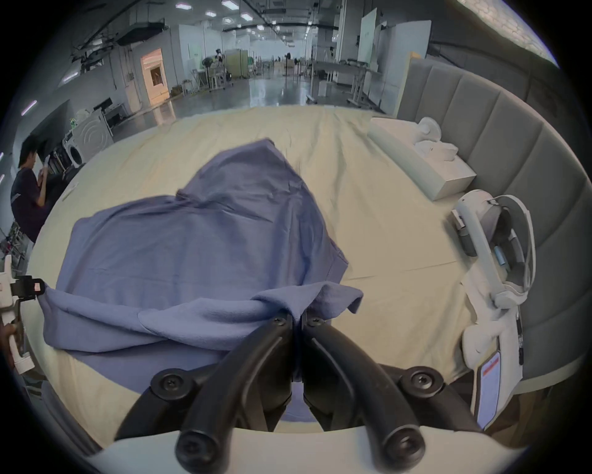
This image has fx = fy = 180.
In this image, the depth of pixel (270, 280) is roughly 203 mm.
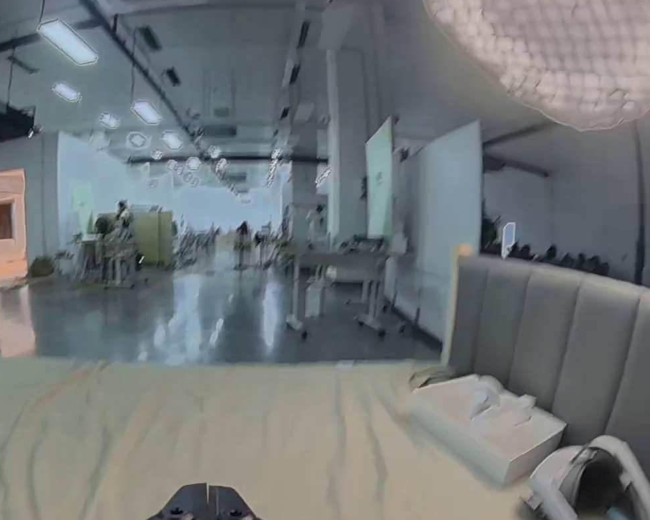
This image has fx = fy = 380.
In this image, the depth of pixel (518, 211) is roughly 7573 mm.
